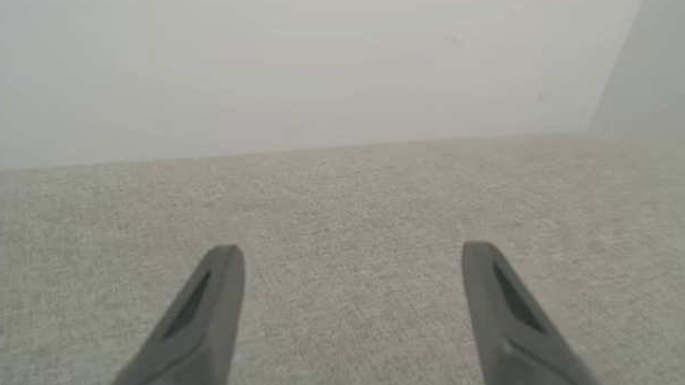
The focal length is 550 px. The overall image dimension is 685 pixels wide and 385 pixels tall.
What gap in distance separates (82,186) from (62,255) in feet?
0.163

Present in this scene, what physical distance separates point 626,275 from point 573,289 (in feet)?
0.094

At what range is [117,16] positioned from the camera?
14.53 inches

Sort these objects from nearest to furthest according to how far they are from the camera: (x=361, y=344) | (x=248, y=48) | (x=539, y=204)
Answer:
(x=361, y=344), (x=539, y=204), (x=248, y=48)

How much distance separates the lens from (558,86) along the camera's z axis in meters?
0.610

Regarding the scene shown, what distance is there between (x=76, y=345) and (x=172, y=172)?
0.108 m

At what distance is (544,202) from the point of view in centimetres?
26.6

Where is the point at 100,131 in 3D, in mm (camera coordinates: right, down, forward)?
(-176, -44, 405)

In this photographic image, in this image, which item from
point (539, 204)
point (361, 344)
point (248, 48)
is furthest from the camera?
point (248, 48)

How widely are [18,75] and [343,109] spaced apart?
253mm

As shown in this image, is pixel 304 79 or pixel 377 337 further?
pixel 304 79

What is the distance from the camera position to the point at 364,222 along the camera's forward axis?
242 mm

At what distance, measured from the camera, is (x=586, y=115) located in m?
0.657

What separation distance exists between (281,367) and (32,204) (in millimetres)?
138

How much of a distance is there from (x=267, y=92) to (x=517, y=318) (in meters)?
0.392

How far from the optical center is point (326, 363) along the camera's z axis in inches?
7.01

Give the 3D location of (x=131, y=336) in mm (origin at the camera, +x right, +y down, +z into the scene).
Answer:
(-68, 46, 181)

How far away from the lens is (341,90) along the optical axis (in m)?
0.486

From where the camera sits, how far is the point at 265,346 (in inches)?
7.15

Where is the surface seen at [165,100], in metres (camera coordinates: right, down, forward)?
(-0.133, -0.069, 0.417)

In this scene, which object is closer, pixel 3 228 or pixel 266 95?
pixel 3 228

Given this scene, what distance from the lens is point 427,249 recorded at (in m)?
0.228

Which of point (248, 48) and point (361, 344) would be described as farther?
point (248, 48)
